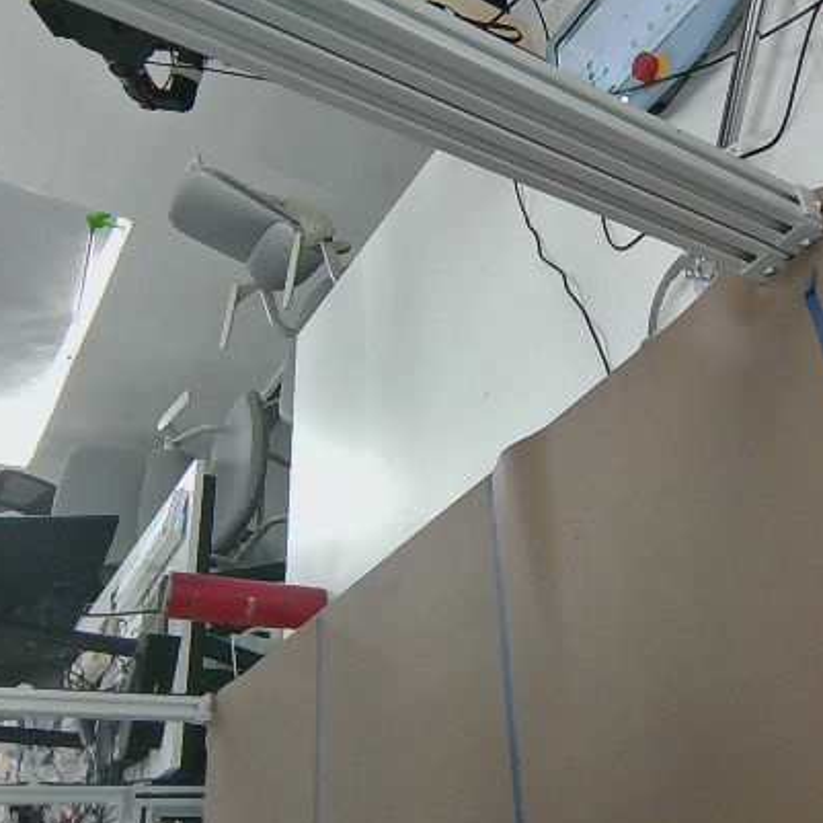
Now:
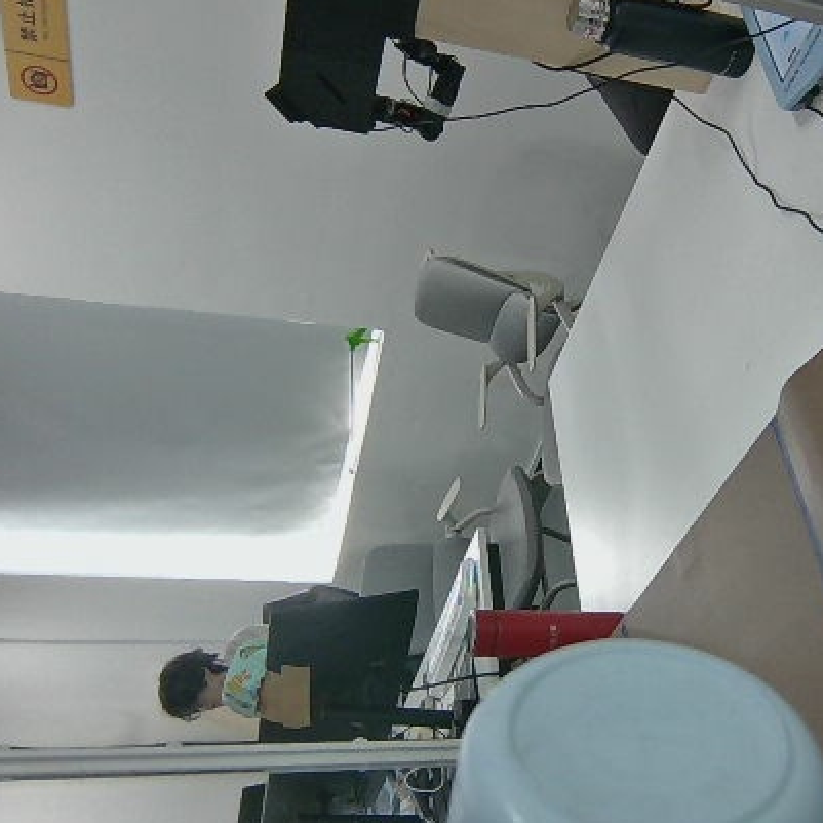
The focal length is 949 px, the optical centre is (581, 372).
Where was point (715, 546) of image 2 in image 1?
[416, 573]
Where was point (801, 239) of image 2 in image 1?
[554, 295]
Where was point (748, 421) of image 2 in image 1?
[474, 447]
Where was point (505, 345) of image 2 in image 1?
[263, 271]
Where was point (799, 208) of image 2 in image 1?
[558, 264]
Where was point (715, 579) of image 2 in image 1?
[410, 604]
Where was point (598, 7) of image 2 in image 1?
hidden
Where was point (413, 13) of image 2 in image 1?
out of view
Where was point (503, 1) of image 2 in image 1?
out of view
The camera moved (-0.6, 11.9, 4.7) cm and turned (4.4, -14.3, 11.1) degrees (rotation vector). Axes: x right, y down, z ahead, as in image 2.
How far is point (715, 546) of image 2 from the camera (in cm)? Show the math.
In image 1: (416, 573)
Lens distortion: small
Corrected for the turn = (416, 573) rotated by (-4.4, 14.3, -11.1) degrees = (702, 654)
Parallax in y = 654 - 546 = 108 px
Pixels from centre = 654 - 372 = 282 px
Depth = (focal length * move down - pixels from centre * move ahead) / parallax = (949 * 11.9 - 282 * 4.7) / 108 = (11293.1 - 1325.4) / 108 = 9967.7 / 108 = 92.3 cm
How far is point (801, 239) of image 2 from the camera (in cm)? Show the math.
In image 1: (554, 295)
Lens distortion: small
Corrected for the turn = (554, 295) rotated by (-4.4, 14.3, -11.1) degrees = (785, 351)
Parallax in y = 351 - 239 = 112 px
Pixels from centre = 351 - 372 = -21 px
Depth = (focal length * move down - pixels from centre * move ahead) / parallax = (949 * 11.9 - (-21) * 4.7) / 112 = (11293.1 - (-98.7)) / 112 = 11391.8 / 112 = 101.7 cm
